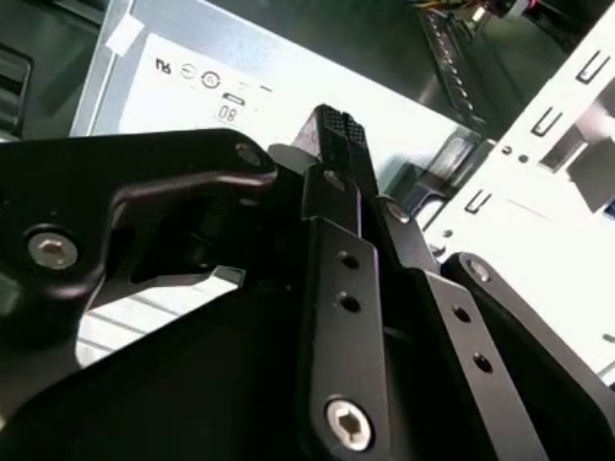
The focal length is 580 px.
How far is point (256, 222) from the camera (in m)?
0.114
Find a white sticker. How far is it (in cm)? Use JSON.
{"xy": [128, 29], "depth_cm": 19.5}
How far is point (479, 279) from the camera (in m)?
0.115
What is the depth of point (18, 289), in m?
0.066
